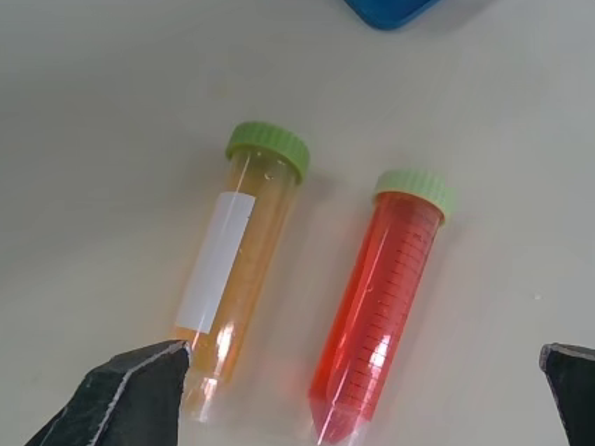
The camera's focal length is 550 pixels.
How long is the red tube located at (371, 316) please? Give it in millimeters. It comes to about 109 mm.
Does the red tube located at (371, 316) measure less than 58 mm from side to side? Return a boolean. True
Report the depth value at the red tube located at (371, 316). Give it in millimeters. Its depth is about 221 mm.
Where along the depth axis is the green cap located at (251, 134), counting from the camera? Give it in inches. Around 8.7 in.
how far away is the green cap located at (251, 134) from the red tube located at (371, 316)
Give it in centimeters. I'd say 8.8 cm.
